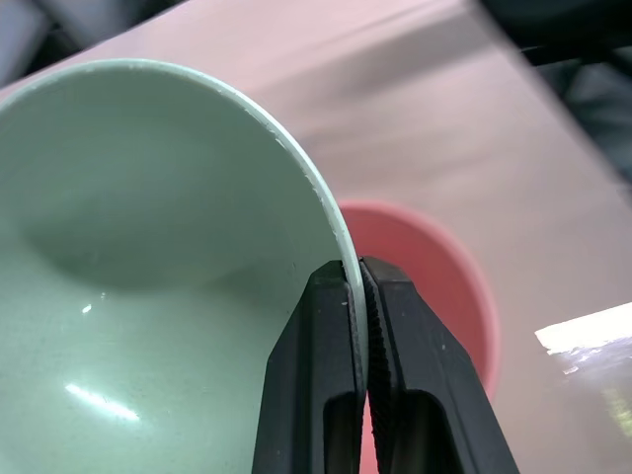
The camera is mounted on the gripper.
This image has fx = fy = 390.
(1) Tell me the distance from the camera to the surface at column 461, row 208. Round it.
Solution: Approximately 23 cm.
(2) Could you estimate how far the surface at column 196, row 417 is from the camera? Round it.
Solution: Somewhere near 12 cm.
(3) How far off is the surface at column 48, row 246 from whoever took this picture? Round it.
Solution: It's roughly 13 cm from the lens.
(4) How much distance separates the camera from the surface at column 345, row 352? Round it.
Solution: 6 cm or so.
(5) quick check: the surface at column 511, row 459 or the surface at column 354, row 89 closer to cam?
Solution: The surface at column 511, row 459 is the nearer one.
